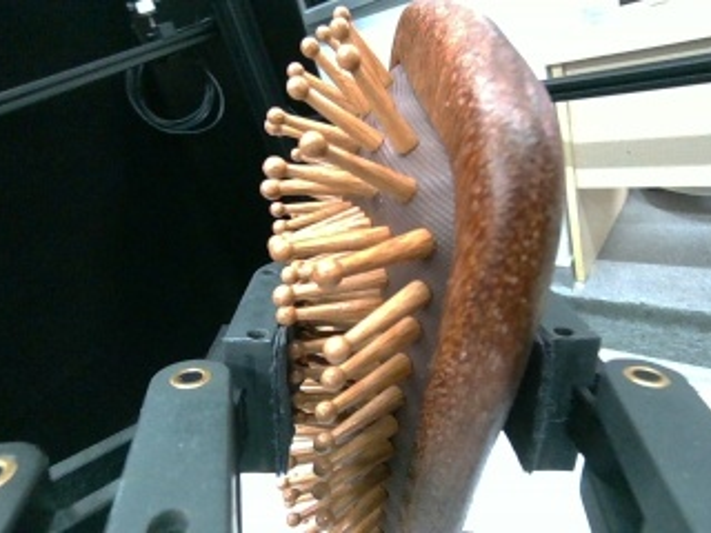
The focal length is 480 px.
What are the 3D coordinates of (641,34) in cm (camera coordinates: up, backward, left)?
(48.1, -100.4, -59.0)

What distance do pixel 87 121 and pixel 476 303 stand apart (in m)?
1.35

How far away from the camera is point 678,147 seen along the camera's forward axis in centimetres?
116.1

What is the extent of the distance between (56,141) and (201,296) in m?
0.58

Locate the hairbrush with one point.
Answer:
[443, 276]

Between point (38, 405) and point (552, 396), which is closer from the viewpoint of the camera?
point (552, 396)

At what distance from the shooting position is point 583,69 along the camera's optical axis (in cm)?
110.4

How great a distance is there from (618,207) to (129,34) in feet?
5.35

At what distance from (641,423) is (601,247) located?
1.75m

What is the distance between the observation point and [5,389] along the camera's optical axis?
1.09 m

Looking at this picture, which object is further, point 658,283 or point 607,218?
point 607,218

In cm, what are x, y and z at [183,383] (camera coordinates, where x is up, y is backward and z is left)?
(-1.8, -7.3, 2.6)

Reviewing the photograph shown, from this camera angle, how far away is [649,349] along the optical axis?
1229 millimetres

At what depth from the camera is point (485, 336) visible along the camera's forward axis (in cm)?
6.3

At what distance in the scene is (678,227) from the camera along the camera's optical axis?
5.215 feet

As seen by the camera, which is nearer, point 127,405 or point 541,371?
point 541,371

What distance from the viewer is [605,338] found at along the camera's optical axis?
130.1cm

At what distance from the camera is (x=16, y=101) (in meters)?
1.00
